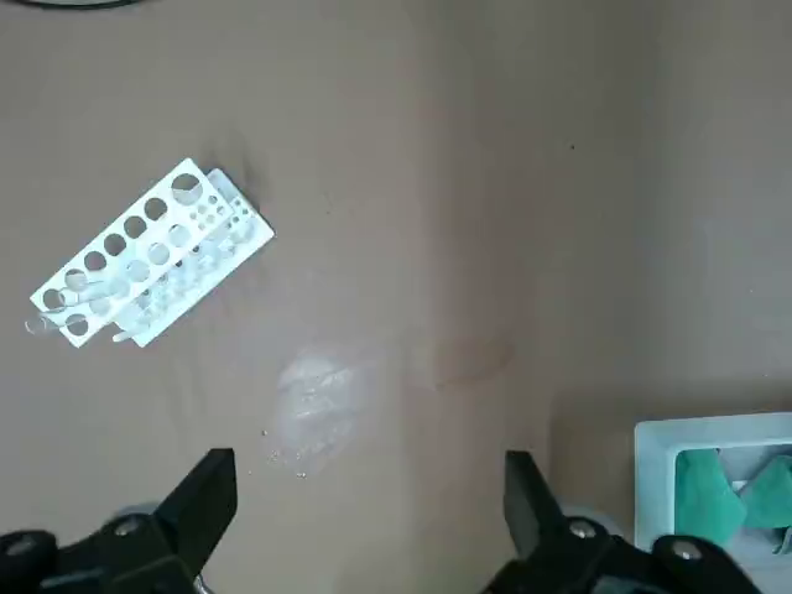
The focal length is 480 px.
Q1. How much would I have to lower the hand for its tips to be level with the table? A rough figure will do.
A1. 44 centimetres.

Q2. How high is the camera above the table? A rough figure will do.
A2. 58 centimetres.

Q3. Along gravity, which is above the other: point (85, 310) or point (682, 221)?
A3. Point (85, 310).

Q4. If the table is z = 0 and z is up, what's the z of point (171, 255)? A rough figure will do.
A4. 10 centimetres.

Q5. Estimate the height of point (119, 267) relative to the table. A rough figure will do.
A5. 10 centimetres.

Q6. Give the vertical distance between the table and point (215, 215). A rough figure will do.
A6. 10 centimetres.

